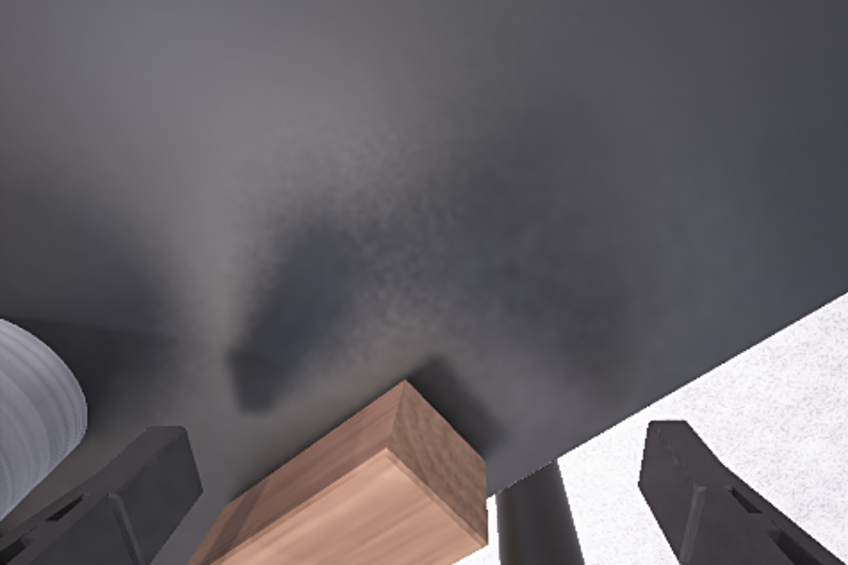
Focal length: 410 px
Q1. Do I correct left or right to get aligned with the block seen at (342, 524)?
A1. Left

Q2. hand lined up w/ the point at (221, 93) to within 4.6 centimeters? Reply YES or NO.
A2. NO

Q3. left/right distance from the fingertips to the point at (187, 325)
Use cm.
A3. Left: 6.2 centimeters

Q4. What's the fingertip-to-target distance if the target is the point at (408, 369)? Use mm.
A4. 24 millimeters

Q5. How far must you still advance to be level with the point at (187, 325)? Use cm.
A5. 2.2 centimeters

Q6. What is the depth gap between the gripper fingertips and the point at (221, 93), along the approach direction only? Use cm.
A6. 2.0 centimeters

